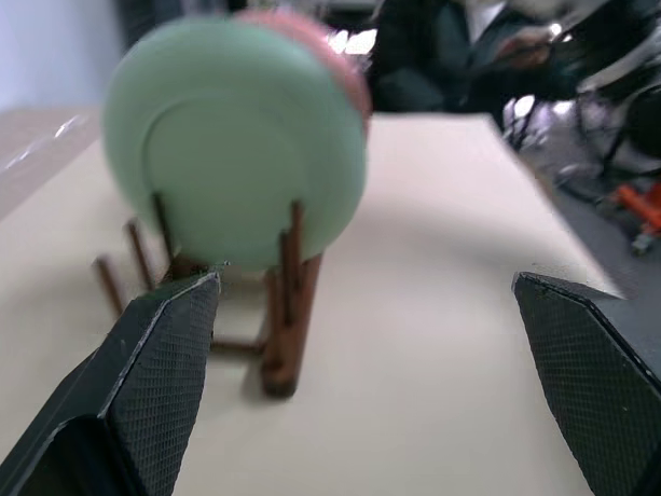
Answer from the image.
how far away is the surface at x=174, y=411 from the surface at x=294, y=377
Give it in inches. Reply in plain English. The 3D distance between the surface at x=294, y=377 and the surface at x=174, y=411 comes to 7.9 inches.
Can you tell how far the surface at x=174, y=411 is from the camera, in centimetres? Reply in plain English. The z-distance from the camera to the surface at x=174, y=411 is 7.3 centimetres.
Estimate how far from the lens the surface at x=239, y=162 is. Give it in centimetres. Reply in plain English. From the lens, the surface at x=239, y=162 is about 27.5 centimetres away.
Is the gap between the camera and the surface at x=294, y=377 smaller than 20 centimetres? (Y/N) N
